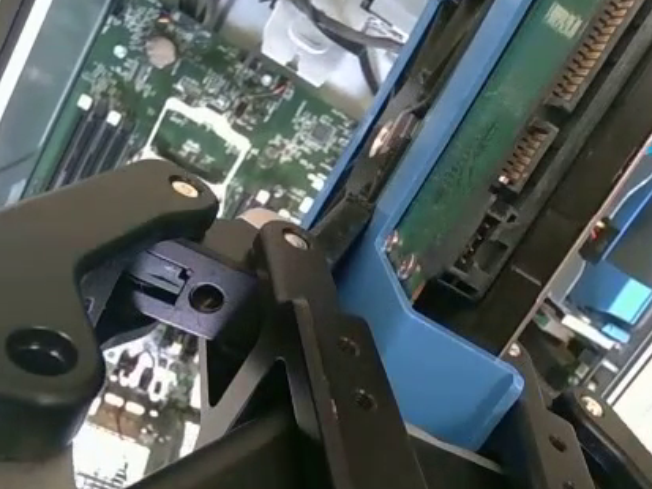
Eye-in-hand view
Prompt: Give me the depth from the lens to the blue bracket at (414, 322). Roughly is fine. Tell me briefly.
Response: 109 millimetres or so.

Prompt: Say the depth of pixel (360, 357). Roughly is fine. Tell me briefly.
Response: Roughly 91 millimetres from the viewpoint.

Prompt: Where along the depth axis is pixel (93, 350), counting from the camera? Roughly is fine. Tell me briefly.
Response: The depth is 73 millimetres.

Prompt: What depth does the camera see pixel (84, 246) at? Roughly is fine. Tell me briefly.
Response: It's 88 millimetres away.

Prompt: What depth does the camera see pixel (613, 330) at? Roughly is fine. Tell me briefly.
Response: Somewhere near 399 millimetres.

